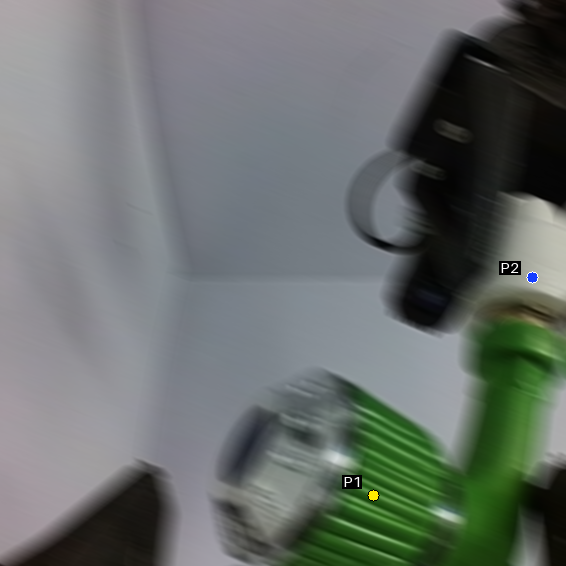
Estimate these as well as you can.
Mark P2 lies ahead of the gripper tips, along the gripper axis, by 4.4 centimetres.
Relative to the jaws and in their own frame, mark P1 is 0.1 centimetres right, 2.6 centimetres up and 1.8 centimetres back.
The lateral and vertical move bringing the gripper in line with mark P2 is 4.8 centimetres right and 3.3 centimetres up.
